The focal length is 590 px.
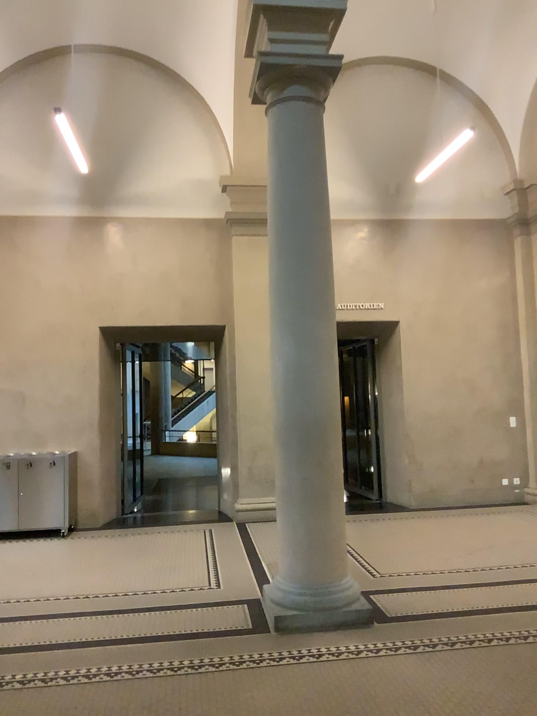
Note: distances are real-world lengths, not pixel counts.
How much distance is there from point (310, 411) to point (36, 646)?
93.6 inches

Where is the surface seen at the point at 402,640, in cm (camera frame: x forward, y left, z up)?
(380, -87, -186)

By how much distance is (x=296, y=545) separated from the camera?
4.36 metres

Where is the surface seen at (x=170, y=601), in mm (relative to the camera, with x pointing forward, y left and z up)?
(4605, 750, -1948)

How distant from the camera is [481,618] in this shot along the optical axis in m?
4.16

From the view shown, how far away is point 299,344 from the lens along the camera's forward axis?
4.45 metres

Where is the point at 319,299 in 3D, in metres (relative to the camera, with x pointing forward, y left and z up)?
(4.47, -0.39, 0.38)

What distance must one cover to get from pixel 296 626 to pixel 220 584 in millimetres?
1084

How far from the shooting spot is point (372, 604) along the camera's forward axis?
177 inches

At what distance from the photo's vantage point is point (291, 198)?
4566 millimetres

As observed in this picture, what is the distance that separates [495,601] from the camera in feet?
14.6

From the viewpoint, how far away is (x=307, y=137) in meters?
4.64

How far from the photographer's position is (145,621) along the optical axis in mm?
4242

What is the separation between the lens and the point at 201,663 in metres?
3.61
